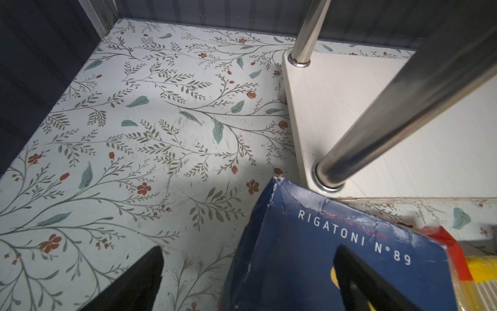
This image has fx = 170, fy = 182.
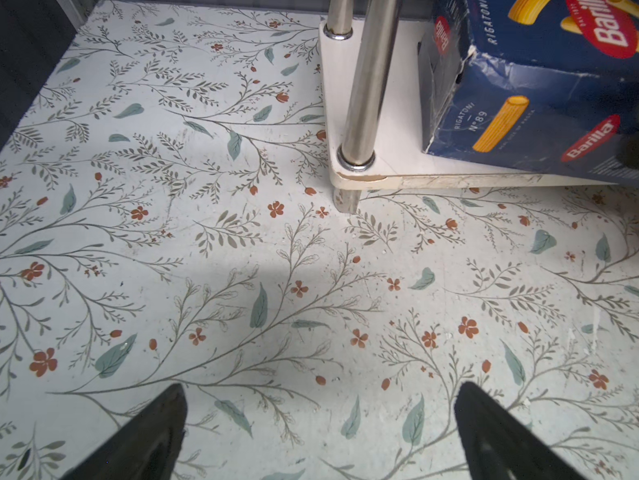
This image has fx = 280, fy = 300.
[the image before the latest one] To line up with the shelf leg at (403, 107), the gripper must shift right.
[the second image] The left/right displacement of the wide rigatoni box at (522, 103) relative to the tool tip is 13cm right.
